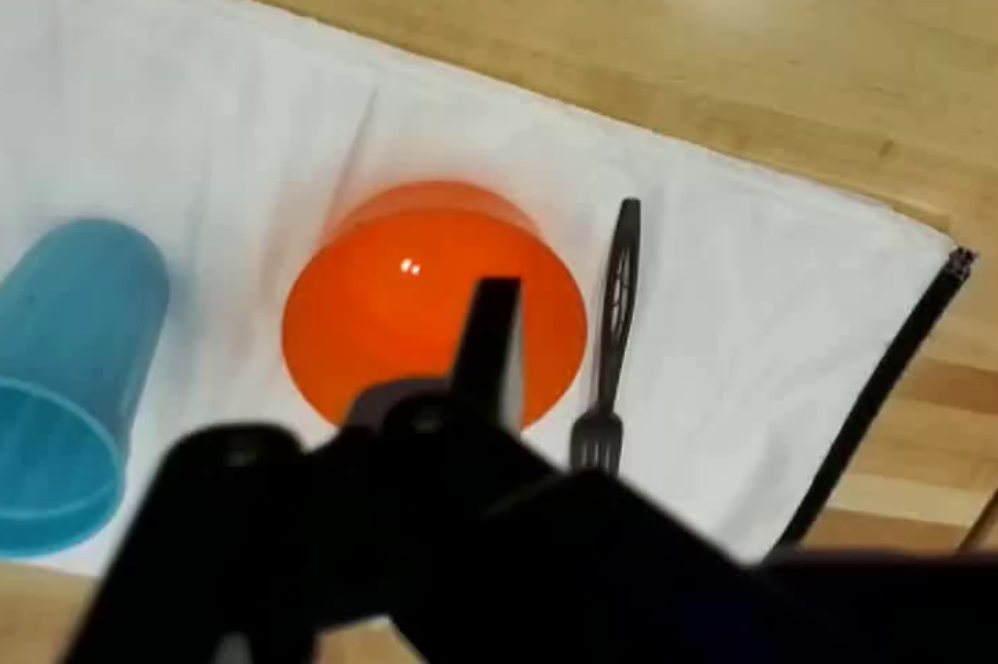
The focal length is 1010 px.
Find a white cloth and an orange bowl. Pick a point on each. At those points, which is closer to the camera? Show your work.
White cloth: at (757, 324), depth ≈ 46.3 cm
Orange bowl: at (386, 310), depth ≈ 41.3 cm
Compare the depths: 41.3 < 46.3
Answer: orange bowl
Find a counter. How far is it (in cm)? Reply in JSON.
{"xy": [633, 36], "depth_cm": 39.6}
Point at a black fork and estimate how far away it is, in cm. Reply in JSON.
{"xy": [610, 351], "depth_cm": 44.8}
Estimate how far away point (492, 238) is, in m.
0.400
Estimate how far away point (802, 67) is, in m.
0.408
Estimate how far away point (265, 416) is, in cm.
45.5
